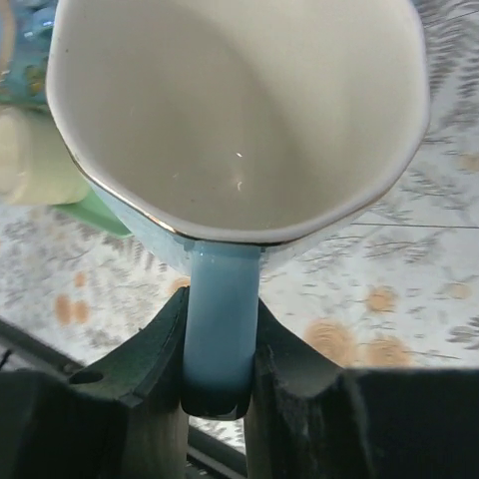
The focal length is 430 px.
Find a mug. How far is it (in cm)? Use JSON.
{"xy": [33, 174], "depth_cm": 42.6}
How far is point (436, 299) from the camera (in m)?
0.265
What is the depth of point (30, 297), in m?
0.596
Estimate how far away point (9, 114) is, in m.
0.434
